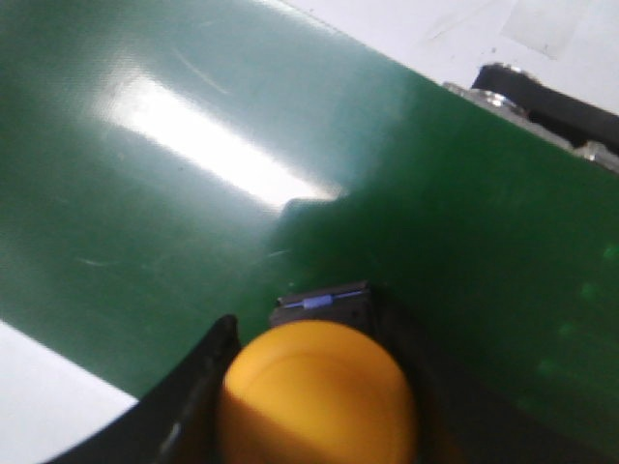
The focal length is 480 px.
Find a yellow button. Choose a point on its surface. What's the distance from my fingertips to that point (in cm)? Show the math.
Where the fingertips would meet: at (318, 351), depth ≈ 11.7 cm
Yellow button: at (317, 396), depth ≈ 8.0 cm
Ahead = object depth - fingertip depth = 8.0 - 11.7 = -3.7 cm
Right of the fingertips ≈ -0.1 cm
Down from the fingertips ≈ -0.3 cm
Straight-line distance = √(ahead² + right² + down²) = √((-3.7)² + (-0.1)² + (-0.3)²) = 3.7 cm
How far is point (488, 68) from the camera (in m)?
0.19
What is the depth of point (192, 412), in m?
0.07
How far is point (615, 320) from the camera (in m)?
0.16
